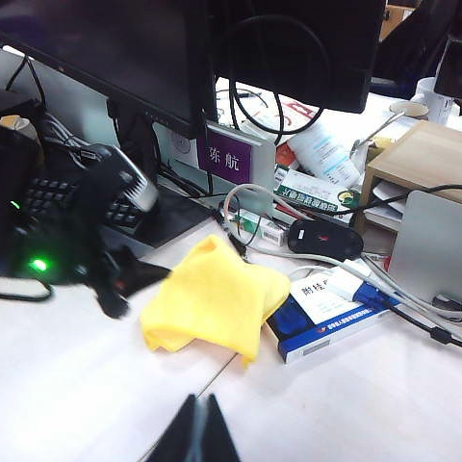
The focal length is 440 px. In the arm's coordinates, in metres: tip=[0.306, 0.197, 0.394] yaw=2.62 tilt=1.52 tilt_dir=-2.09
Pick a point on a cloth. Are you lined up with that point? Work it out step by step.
Cloth: at (218, 298)
Where the gripper would land if it went straight down: below the picture
Gap right in the picture ~ -0.024 m
Gap up in the picture ~ 0.325 m
Picture right, in the arm's axes = (cos(yaw), sin(yaw)) = (cos(2.62), sin(2.62)) = (-0.867, 0.498)
Picture up, in the arm's axes = (-sin(yaw), cos(yaw)) = (-0.498, -0.867)
Move = gap right * picture right + gap up * picture up = -0.024 * (-0.867, 0.498) + 0.325 * (-0.498, -0.867) = (-0.141, -0.294) m
New position = tip + move = (0.306, 0.197) + (-0.141, -0.294) = (0.165, -0.097) m
Length of the move = sqrt((-0.141)**2 + (-0.294)**2) = 0.326 m
Lined up (within 0.02 m)? 0.326 >= 0.02, so no
